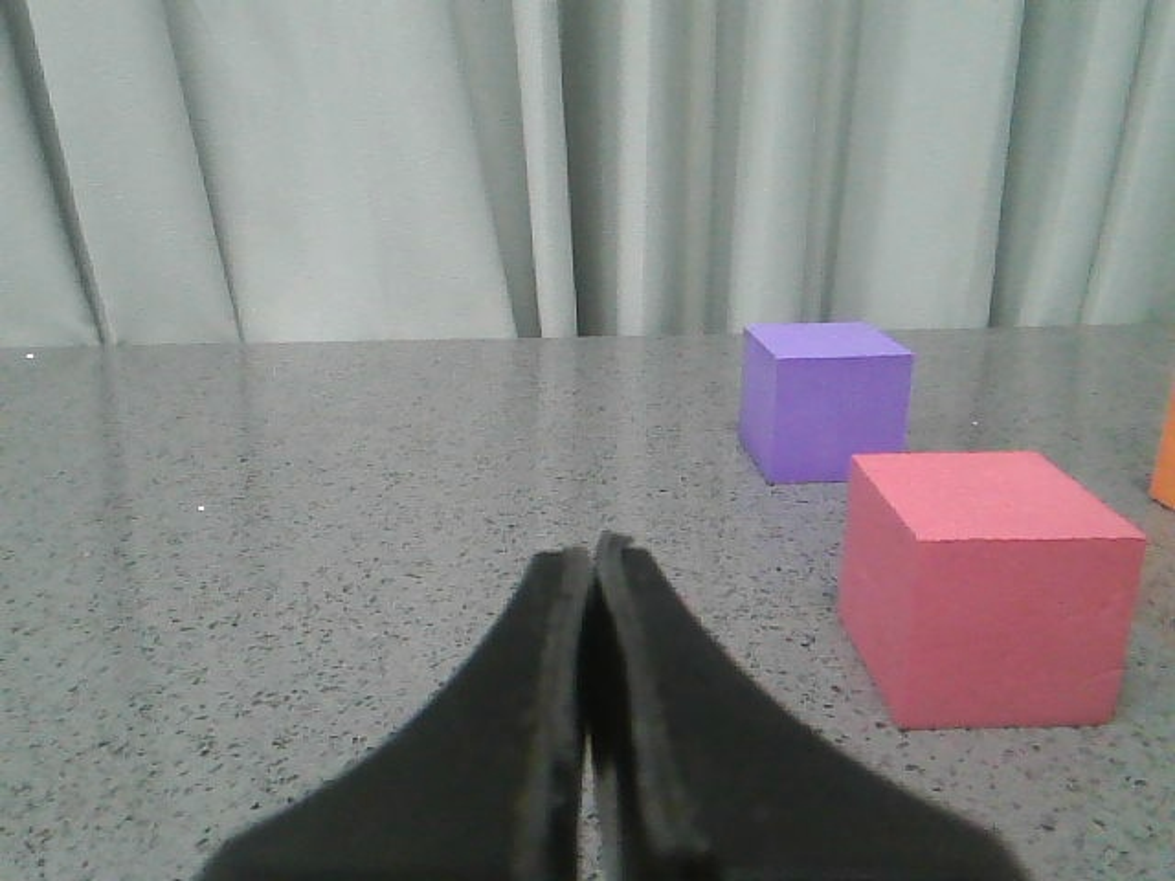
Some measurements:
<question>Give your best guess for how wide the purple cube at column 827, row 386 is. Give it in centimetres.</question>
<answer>7.8 centimetres</answer>
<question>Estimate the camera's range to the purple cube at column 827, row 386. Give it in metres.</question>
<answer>0.393 metres</answer>
